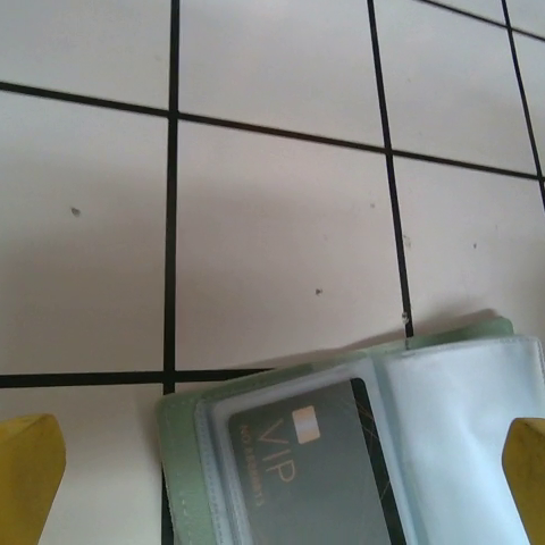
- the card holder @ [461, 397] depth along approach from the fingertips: 7 centimeters.
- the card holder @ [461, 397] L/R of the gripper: Right.
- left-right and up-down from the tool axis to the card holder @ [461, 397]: 7 centimeters to the right; 5 centimeters down.
